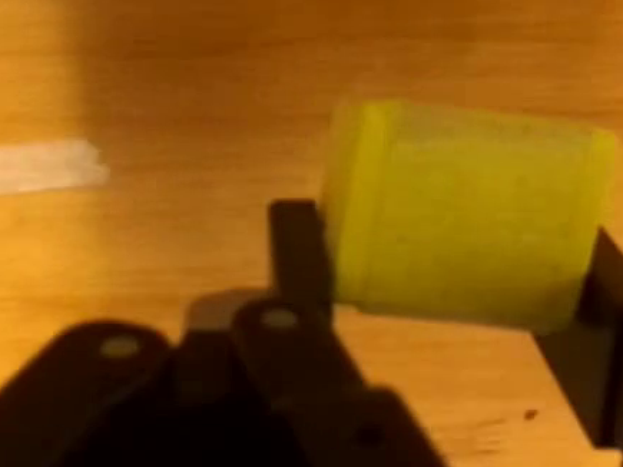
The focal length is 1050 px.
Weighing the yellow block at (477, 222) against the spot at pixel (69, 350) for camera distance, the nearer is the spot at pixel (69, 350).
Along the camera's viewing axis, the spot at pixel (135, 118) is eleven inches out.
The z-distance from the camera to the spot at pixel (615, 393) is six inches.
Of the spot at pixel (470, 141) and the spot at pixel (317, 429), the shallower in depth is the spot at pixel (317, 429).
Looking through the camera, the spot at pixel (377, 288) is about six inches away.
